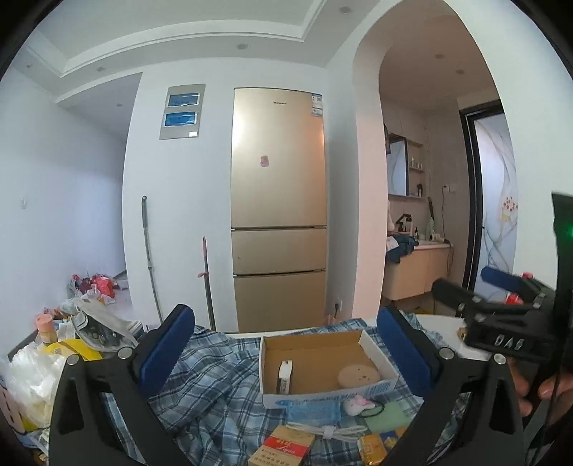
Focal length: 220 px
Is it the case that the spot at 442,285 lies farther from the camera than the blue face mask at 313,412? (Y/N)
N

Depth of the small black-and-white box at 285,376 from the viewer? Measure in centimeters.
Maybe 29.3cm.

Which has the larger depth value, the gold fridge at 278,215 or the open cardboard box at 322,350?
It would be the gold fridge.

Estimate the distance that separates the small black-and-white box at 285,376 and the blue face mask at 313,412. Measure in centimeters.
Roughly 7.4cm.

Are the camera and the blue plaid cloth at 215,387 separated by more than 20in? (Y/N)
N

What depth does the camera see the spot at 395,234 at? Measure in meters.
The camera is 1.480m from the spot at 395,234.

